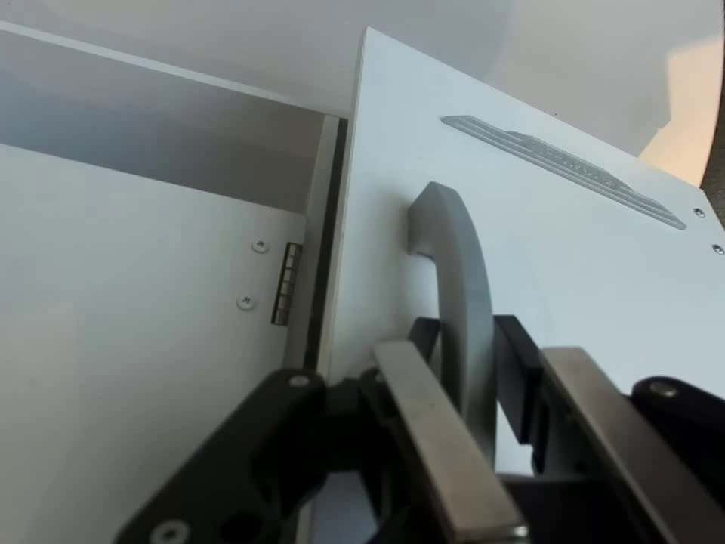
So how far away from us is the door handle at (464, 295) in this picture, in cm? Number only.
15.5

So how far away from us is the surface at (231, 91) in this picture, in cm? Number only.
33.7

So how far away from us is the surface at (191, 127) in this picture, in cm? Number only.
35.7

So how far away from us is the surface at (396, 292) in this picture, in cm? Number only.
18.5

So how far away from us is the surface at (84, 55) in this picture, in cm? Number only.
32.5

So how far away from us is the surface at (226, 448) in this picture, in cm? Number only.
9.5

